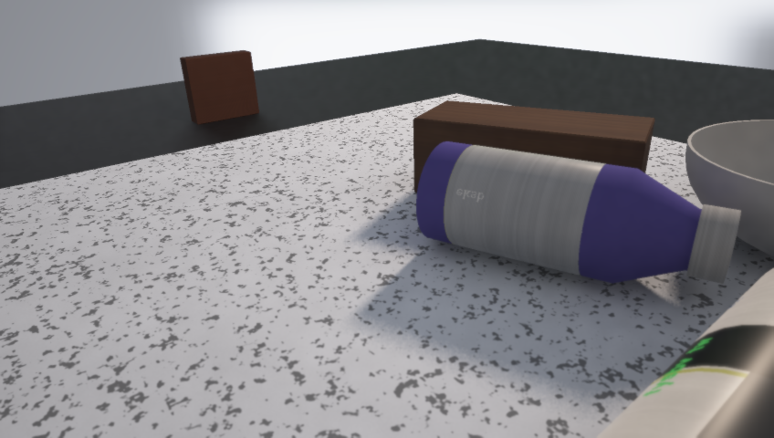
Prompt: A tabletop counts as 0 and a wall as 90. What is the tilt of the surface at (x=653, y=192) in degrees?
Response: 31°

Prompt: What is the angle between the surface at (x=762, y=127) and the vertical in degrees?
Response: 3°

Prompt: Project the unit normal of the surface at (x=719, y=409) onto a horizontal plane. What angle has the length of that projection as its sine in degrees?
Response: 13°

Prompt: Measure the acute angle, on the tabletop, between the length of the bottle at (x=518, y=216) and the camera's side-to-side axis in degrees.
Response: 32°

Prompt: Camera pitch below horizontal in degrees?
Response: 25°

